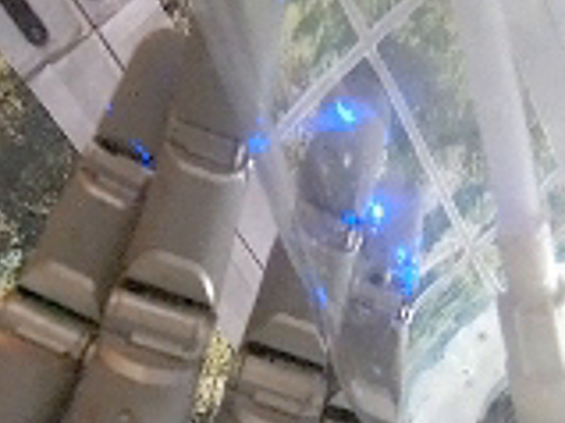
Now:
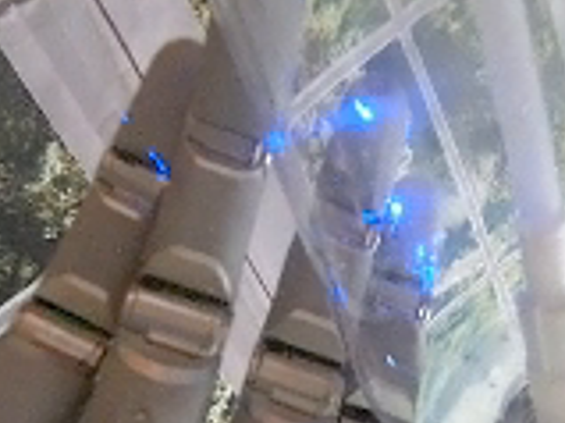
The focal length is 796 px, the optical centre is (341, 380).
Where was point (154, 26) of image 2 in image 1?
hidden
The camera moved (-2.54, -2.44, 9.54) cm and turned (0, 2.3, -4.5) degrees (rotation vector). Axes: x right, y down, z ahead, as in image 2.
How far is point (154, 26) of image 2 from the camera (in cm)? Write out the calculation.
Same point in image 1: hidden, so can't triangulate
Depth ≈ 45.5 cm
